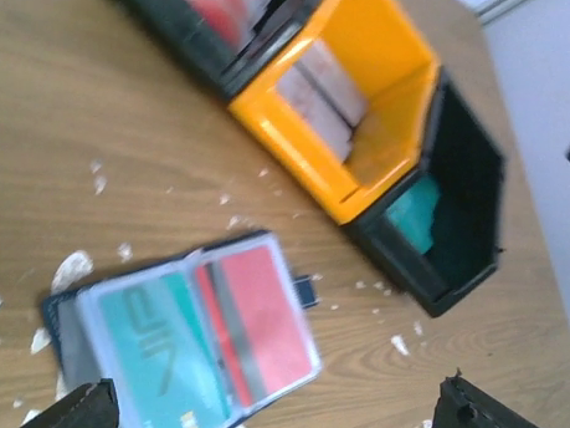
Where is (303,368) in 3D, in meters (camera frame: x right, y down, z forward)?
(0.011, 0.096, 0.299)

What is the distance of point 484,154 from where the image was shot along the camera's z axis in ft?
1.514

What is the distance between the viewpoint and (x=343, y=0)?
0.412 m

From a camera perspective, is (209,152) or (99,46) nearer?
(99,46)

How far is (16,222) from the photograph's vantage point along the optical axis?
22.8 cm

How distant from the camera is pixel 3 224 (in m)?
0.224

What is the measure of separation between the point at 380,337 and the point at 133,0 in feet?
0.975

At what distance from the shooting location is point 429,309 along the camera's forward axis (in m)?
0.398

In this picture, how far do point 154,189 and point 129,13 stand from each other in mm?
121

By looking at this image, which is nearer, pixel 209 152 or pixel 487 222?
pixel 209 152

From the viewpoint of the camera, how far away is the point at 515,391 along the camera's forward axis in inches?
20.50

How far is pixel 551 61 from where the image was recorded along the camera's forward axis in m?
0.782

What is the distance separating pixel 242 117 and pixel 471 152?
0.253 metres

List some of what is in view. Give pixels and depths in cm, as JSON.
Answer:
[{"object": "holder", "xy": [185, 353], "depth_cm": 25.3}, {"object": "red card", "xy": [266, 317], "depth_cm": 29.5}, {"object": "black tray", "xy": [471, 168], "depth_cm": 46.9}, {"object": "teal card", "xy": [142, 360], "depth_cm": 23.5}]

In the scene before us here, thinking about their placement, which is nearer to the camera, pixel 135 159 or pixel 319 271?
pixel 135 159

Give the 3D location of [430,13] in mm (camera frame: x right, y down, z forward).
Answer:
(197, -272, 676)

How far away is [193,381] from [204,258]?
0.070 m

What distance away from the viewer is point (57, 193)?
0.246 metres
